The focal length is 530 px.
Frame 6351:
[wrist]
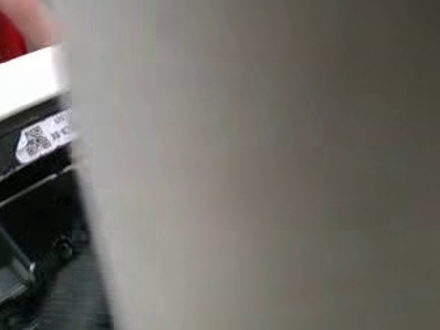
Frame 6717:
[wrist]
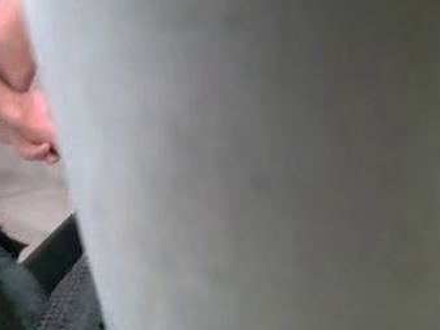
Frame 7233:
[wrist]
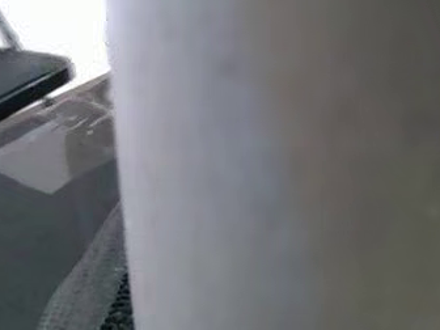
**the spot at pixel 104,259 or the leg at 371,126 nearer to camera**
the leg at 371,126

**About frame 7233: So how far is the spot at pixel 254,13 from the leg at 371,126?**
1.4 cm

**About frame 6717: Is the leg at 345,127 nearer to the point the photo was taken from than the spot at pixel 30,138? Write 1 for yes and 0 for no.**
1

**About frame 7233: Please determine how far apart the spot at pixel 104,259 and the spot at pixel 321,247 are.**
3.1 cm

